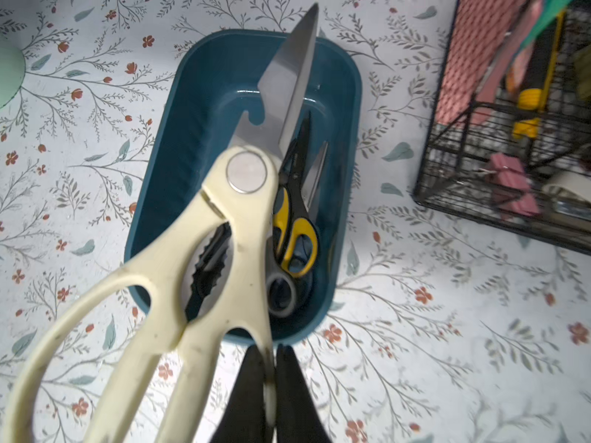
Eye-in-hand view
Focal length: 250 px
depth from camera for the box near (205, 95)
254mm
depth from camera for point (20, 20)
300mm
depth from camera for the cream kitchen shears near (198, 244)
88mm
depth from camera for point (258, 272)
90mm
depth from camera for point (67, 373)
229mm
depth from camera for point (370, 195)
266mm
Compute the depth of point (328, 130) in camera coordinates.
274mm
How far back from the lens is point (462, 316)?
246mm
